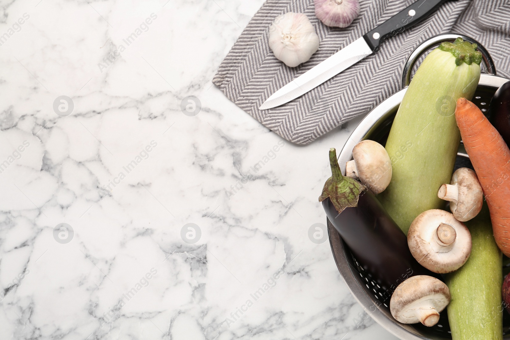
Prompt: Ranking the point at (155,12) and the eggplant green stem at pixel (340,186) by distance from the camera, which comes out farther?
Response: the point at (155,12)

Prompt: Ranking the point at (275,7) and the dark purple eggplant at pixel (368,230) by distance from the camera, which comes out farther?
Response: the point at (275,7)

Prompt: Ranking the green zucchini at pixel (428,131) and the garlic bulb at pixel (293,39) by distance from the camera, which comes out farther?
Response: the garlic bulb

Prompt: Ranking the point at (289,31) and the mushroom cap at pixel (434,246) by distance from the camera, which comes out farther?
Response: the point at (289,31)

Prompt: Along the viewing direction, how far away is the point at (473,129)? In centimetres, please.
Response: about 41.5 centimetres

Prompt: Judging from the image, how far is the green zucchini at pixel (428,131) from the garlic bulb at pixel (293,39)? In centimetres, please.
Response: about 19.7 centimetres

